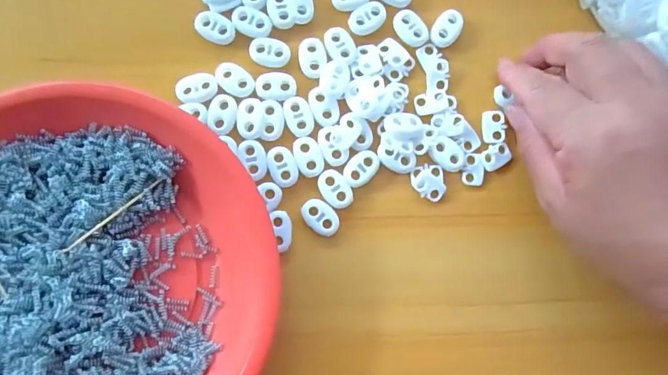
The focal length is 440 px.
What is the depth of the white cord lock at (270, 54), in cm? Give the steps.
Edges: (248, 52), (290, 52)
Actual size ≈ 2.3 cm
Size in pixels = 290 - 248 = 42 px
Distance from the camera = focal length × actual size / size in pixels = 440 × 2.3 / 42 = 24.1 cm
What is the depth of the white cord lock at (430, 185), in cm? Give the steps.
Edges: (432, 164), (432, 202)
Actual size ≈ 2.1 cm
Size in pixels = 202 - 164 = 38 px
Distance from the camera = focal length × actual size / size in pixels = 440 × 2.1 / 38 = 24.3 cm
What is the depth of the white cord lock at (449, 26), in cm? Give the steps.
Edges: (458, 11), (435, 46)
Actual size ≈ 2.4 cm
Size in pixels = √((458 - 435)² + (46 - 11)²) = 42 px
Distance from the camera = focal length × actual size / size in pixels = 440 × 2.4 / 42 = 25.1 cm
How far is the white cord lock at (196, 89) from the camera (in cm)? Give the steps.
Edges: (174, 88), (218, 88)
Actual size ≈ 2.4 cm
Size in pixels = 218 - 174 = 44 px
Distance from the camera = focal length × actual size / size in pixels = 440 × 2.4 / 44 = 24.0 cm
